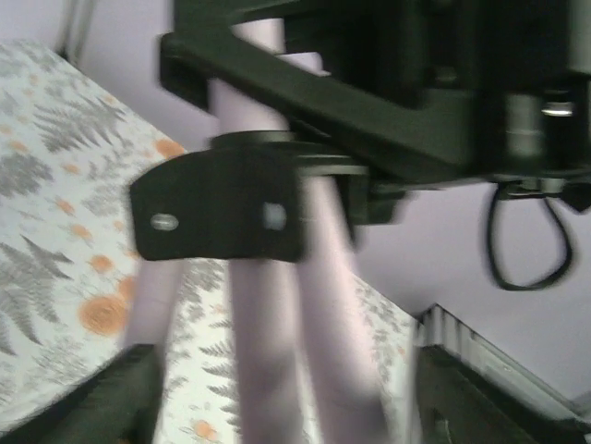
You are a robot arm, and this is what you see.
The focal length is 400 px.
Which is nearer to the camera, would you say: the spot at column 137, row 30 or the spot at column 300, row 79? Tell me briefly.
the spot at column 300, row 79

Find the depth of the spot at column 306, row 42. In centimeters, please. Tell me briefly.
I'd estimate 12.9 centimeters.

Where along the depth axis is the spot at column 94, row 354, counting from the camera? In centimeters, please. Tell me briefly.
The depth is 31.9 centimeters.

distance camera the spot at column 201, row 285
In centimeters, please. Tell me briefly.
Roughly 42.8 centimeters.

which one closer to camera, the spot at column 540, row 167 or the spot at column 537, row 378? Tell me briefly.
The spot at column 540, row 167.

how far away is the spot at column 137, row 30 from the spot at column 300, row 79
In centimeters, please. Tell me briefly.
They're about 60.7 centimeters apart.

